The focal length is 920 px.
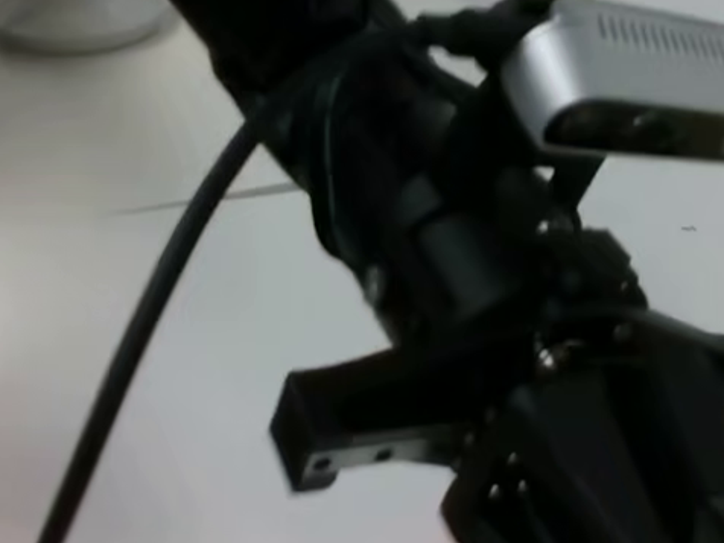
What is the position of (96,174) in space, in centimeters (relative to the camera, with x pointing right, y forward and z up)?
(-20.6, 73.4, 7.5)

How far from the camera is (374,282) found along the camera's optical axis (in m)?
0.26

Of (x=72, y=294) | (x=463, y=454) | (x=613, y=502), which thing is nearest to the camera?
(x=613, y=502)

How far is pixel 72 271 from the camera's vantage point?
62.2cm

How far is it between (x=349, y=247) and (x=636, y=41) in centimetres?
10.0

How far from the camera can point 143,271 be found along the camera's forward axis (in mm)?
626

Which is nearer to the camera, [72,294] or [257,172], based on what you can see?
[72,294]

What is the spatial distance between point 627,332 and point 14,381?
1.337 ft

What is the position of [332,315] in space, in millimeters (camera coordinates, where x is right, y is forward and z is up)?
(-19, 597, -29)

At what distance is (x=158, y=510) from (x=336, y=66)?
27.2 centimetres

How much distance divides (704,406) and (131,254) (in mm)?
494

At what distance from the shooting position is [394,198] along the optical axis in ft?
0.85

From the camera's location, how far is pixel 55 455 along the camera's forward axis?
486mm

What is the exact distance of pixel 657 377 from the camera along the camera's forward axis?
0.21 m

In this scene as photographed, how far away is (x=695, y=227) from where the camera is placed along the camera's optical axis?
71.8cm

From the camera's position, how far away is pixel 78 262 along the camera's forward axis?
631 mm

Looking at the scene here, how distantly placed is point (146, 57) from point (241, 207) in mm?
284

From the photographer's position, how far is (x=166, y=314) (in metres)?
0.59

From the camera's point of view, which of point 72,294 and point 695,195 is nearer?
point 72,294

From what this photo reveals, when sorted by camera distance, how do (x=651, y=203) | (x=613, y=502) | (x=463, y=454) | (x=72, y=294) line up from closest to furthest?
(x=613, y=502)
(x=463, y=454)
(x=72, y=294)
(x=651, y=203)

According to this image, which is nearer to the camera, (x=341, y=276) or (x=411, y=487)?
(x=411, y=487)

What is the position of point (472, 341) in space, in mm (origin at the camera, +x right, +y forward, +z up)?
(26, 216, -16)

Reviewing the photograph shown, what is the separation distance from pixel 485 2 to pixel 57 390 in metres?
0.78
